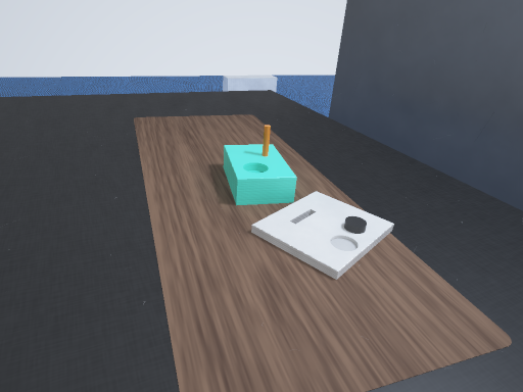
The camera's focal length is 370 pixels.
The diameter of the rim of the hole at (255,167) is 0.030 meters.
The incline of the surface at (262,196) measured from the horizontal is 90 degrees.
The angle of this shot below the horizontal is 27 degrees.
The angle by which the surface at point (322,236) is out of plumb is 90 degrees.
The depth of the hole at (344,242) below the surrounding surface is 0.004 meters.
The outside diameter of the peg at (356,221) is 0.022 meters.
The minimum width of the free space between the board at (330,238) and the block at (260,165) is 0.010 meters.
